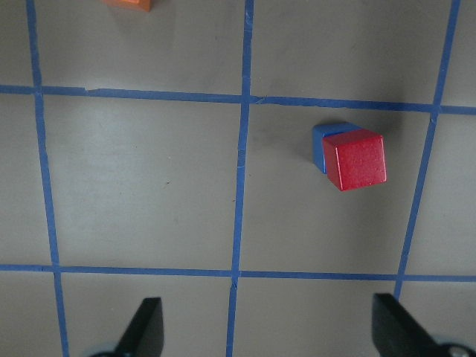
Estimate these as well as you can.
[request] Which of the red block at <354, 154> and the blue block at <321, 132> is at the greater distance from the camera?
[reply] The blue block
[request] In the real world, how wide is the red block at <354, 154> in mm? Roughly is fine.
[reply] 60 mm
[request] Kindly provide the distance between the blue block at <321, 132> and the red block at <354, 154>. (Unit: mm) Roughly is fine.
[reply] 64 mm
